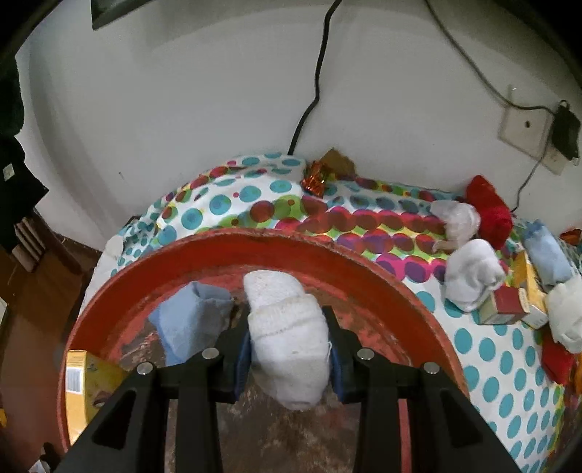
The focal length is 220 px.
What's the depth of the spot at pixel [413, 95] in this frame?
roughly 18.4cm
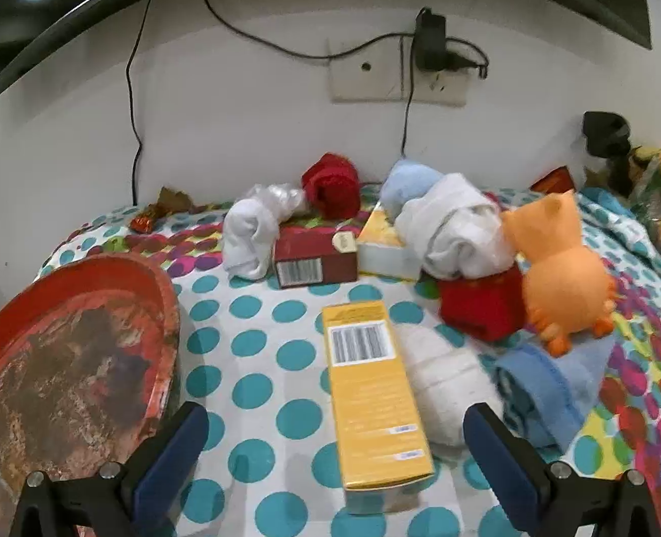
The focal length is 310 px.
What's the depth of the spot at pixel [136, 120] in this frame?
roughly 32.1cm
